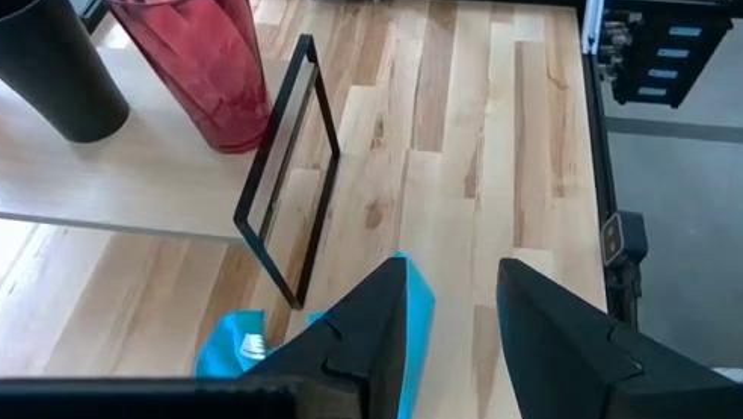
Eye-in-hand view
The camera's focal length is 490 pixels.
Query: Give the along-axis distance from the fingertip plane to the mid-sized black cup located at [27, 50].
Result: 0.26 meters.
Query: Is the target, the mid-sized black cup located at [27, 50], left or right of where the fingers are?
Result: Left.
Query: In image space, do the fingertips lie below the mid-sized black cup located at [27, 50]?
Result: Yes.
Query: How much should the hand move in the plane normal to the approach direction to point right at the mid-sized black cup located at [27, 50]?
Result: Left: 0.28 meters, up: 0.04 meters.
